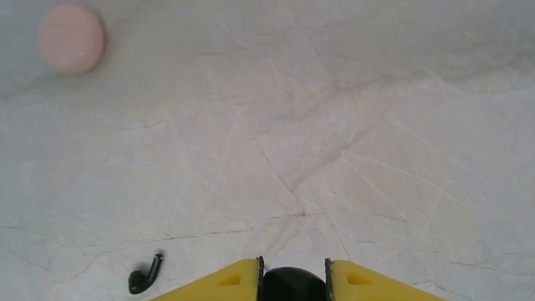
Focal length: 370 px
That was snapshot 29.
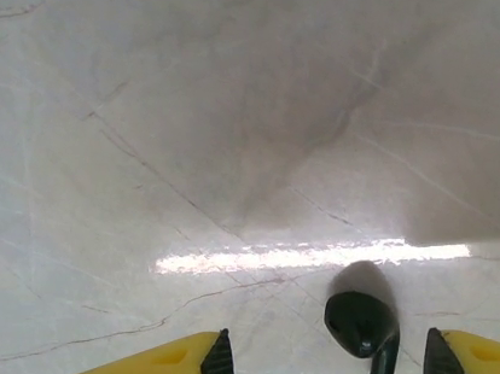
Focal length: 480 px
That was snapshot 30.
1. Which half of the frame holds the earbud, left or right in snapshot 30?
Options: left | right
right
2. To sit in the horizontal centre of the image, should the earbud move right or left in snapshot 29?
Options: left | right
right
